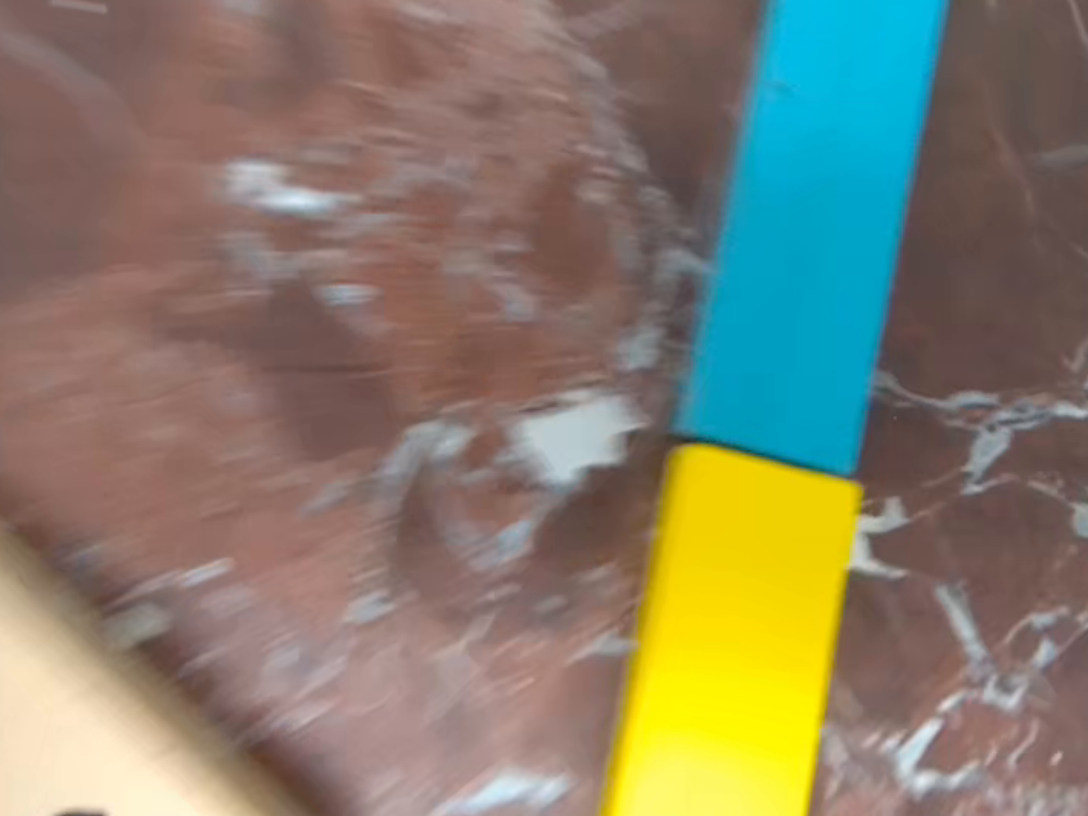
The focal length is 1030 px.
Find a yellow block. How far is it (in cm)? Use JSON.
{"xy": [758, 521], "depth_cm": 17.0}
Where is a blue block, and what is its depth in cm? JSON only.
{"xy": [779, 381], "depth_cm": 17.4}
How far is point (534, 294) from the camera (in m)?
0.186
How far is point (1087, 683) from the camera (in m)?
0.188
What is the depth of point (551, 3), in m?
0.194
